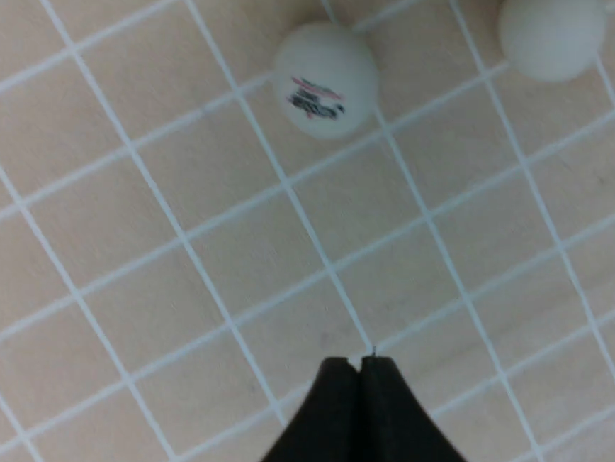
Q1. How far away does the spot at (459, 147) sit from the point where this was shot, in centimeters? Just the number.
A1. 27

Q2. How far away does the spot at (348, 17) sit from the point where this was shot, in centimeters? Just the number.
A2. 26

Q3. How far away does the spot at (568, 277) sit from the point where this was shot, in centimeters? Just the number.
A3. 28

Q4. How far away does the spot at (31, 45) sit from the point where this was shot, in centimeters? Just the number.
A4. 25

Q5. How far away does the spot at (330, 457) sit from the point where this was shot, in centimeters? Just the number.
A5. 8

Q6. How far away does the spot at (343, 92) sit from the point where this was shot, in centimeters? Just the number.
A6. 22

